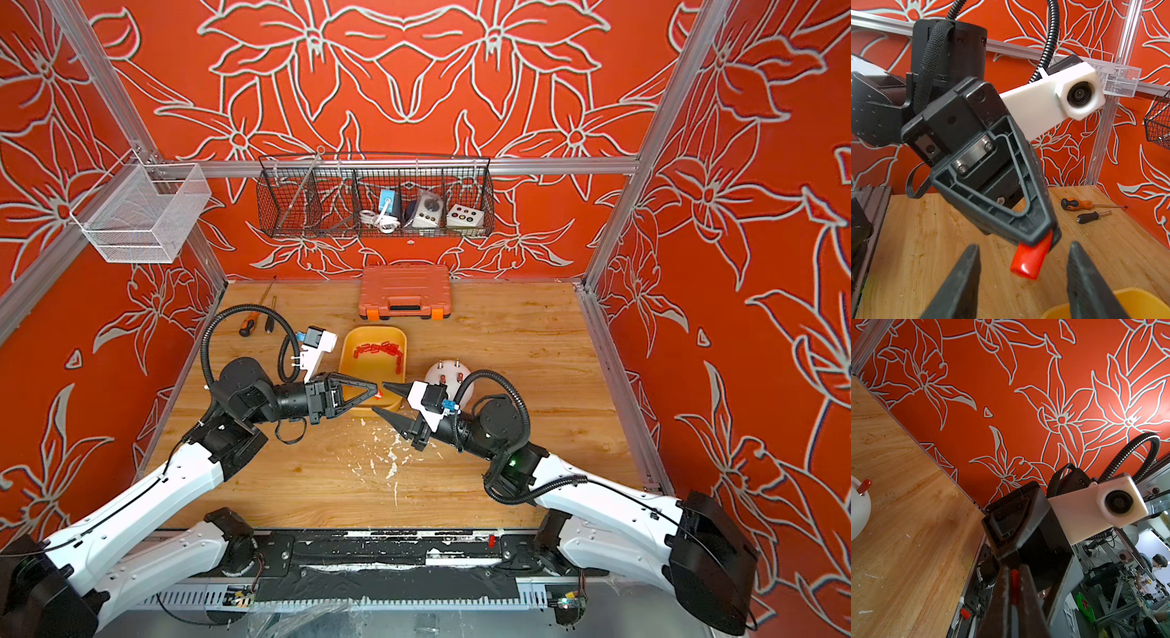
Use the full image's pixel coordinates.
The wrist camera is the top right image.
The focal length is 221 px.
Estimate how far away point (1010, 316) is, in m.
0.379
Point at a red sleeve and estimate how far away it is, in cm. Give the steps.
Location: (1029, 261)
Edge pixels: (1018, 245), (1045, 256)
Span in pixels = √((1045 - 1018)² + (256 - 245)²) = 29 px
Real span ≈ 1.3 cm
Distance from the camera = focal length · real span / span in pixels = 221 · 1.3 / 29 = 9.9 cm
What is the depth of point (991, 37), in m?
0.646
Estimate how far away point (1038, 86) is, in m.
0.184
